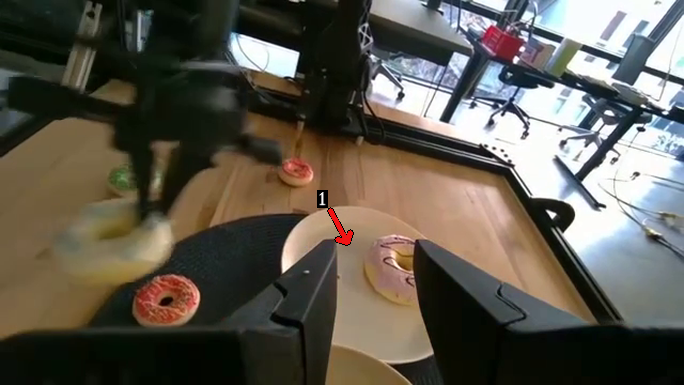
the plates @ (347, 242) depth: 41.8 centimetres
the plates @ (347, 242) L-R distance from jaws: 1.2 centimetres left
